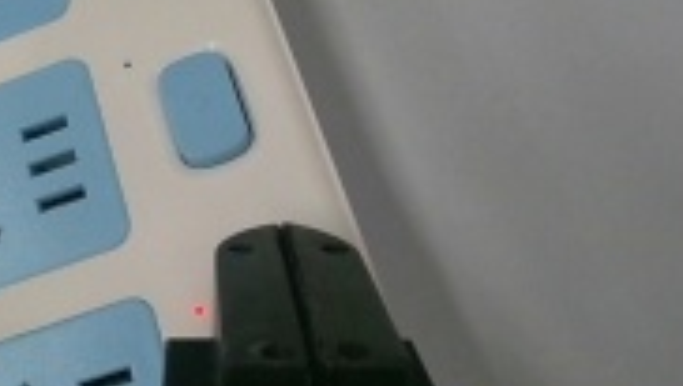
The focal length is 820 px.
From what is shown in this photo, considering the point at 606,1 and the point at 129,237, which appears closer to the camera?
the point at 129,237

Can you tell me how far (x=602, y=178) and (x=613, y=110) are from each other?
13mm

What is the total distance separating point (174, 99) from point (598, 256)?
74mm

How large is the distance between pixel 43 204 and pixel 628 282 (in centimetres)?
9.4

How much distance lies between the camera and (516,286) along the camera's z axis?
141 mm

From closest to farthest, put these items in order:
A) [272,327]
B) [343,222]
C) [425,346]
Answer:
[272,327], [343,222], [425,346]

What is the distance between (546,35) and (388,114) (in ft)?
0.103

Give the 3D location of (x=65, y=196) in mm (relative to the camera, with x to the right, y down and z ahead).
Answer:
(-42, 0, 120)

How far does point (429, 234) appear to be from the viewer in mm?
145

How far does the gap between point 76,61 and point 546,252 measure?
8.3 cm

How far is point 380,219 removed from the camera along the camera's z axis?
14.6cm

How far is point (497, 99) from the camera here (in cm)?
15.3

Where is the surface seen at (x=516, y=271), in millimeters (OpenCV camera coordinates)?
(28, 13, 142)

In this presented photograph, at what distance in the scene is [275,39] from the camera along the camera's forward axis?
12.7 cm

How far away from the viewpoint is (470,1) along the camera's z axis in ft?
0.524

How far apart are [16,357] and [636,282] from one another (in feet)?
0.320

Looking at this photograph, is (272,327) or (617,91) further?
(617,91)

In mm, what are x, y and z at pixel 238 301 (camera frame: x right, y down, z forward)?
(-11, 11, 82)

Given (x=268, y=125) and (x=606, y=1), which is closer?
(x=268, y=125)

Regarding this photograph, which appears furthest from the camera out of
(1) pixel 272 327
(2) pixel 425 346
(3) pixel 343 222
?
(2) pixel 425 346

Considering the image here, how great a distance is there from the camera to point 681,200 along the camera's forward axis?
0.474 ft

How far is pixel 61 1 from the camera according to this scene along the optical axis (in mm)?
131

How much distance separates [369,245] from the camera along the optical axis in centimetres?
14.5
